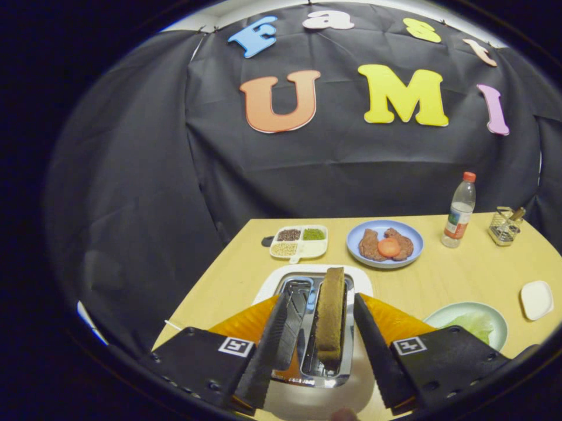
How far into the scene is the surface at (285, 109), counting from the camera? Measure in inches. 25.0 inches.
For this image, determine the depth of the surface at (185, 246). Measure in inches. 30.4 inches, roughly.
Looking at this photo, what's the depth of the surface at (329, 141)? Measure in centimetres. Close to 64.6 centimetres.
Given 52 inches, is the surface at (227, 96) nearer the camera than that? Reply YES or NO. YES
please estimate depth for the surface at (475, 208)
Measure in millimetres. Close to 521 millimetres.
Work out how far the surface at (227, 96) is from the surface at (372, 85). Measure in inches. My estimate is 23.1 inches.
